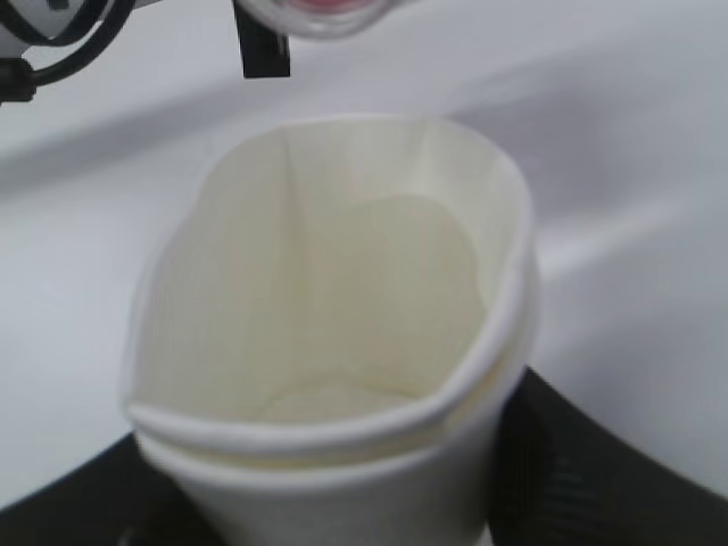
Checking point (22, 130) against point (17, 358), the farther from the camera turns out to be point (22, 130).
The camera is separated from point (250, 107) by 416 mm.
The distance from the camera to point (198, 74) is 478 mm.
The depth at point (48, 240) is 352 mm.
Out of point (150, 257) and point (183, 72), the one further from the camera is point (183, 72).
Straight-line distance, point (22, 130) to point (183, 72): 144 mm.
The actual distance between point (198, 74) and point (150, 257) is close to 224 mm.
